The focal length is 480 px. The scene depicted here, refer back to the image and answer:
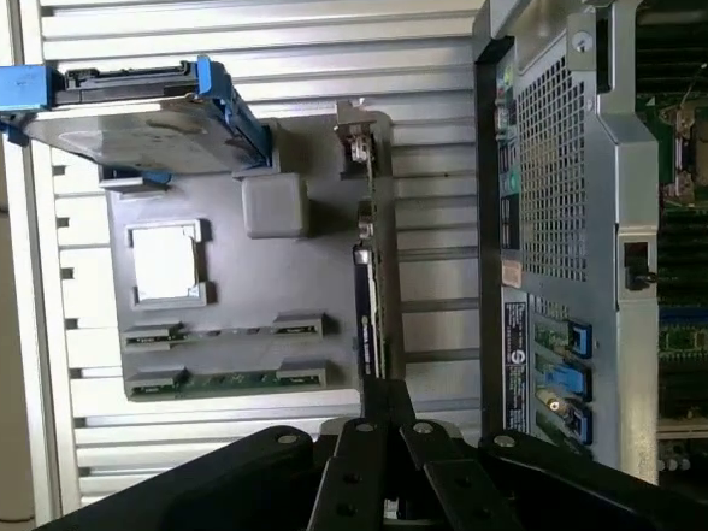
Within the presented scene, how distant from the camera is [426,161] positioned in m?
0.368

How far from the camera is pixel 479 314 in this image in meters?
0.355

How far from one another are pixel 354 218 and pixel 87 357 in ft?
0.781

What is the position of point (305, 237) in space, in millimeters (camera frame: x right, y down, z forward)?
(-37, -21, 355)

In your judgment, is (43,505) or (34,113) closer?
(34,113)

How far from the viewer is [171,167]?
322 millimetres

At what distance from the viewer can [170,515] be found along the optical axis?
7.9 centimetres

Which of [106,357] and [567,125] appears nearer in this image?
[567,125]

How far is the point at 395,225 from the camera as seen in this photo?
365mm

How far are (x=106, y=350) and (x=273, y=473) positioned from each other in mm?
328

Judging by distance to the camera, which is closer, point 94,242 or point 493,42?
point 493,42

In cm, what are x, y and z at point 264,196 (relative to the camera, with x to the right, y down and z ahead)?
(-4.1, -3.1, 21.7)

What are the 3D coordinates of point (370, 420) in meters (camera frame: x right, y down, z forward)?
(0.004, 0.038, 0.116)

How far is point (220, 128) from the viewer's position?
0.792 ft

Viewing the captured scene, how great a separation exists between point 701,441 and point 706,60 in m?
0.276

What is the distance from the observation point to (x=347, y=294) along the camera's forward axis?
14.00 inches

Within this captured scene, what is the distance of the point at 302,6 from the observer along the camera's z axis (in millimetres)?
365

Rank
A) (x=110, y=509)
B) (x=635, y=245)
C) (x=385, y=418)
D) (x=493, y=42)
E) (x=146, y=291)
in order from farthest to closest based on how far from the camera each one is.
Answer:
(x=146, y=291) > (x=493, y=42) > (x=635, y=245) > (x=385, y=418) > (x=110, y=509)

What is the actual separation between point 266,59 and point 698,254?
1.163 ft

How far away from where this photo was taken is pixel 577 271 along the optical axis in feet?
0.751

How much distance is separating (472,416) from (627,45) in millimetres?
275

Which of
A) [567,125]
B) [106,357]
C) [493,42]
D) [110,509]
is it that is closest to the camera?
[110,509]

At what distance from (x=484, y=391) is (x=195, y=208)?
0.257 metres
